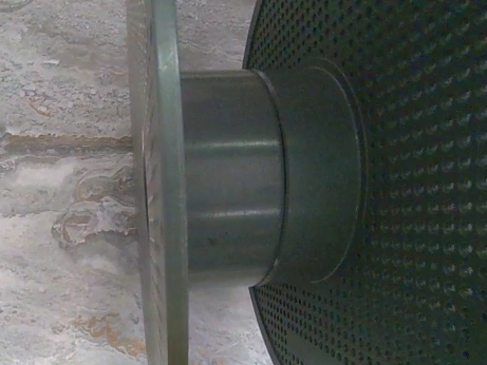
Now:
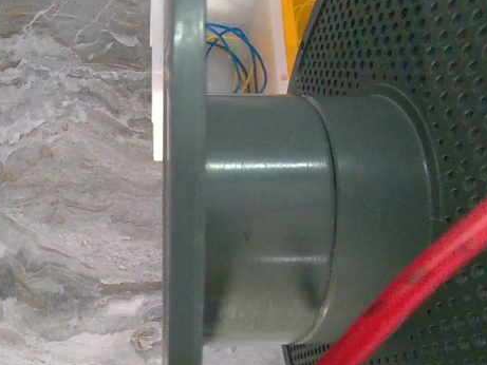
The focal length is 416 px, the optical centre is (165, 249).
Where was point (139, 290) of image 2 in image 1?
[70, 149]
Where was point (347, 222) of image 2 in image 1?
moved
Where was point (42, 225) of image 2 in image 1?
out of view
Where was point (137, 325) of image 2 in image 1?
[64, 205]
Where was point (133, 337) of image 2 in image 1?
[57, 223]
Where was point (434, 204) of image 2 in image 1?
moved
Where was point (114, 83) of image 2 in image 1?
out of view
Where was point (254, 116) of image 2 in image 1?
moved
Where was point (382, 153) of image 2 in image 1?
moved
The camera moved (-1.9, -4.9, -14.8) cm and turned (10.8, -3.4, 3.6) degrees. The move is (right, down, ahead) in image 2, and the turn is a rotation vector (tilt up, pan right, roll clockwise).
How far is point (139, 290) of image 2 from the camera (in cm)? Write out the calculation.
In image 1: (70, 149)
Lens distortion: small
Without the rotation = (70, 149) rotated by (-10.8, 3.4, -3.6) degrees = (94, 235)
Parallax in y = 235 - 290 = -55 px
Pixels from centre = 235 - 249 = -14 px
Depth = (focal length · move down - pixels from centre · move ahead) / parallax = (416 · (-4.9) - (-14) · (-14.8)) / (-55) = (-2038.4 - 207.2) / (-55) = -2245.6 / (-55) = 40.8 cm
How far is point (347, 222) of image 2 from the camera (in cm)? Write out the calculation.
In image 1: it moved, so can't triangulate
Depth ≈ 9.8 cm
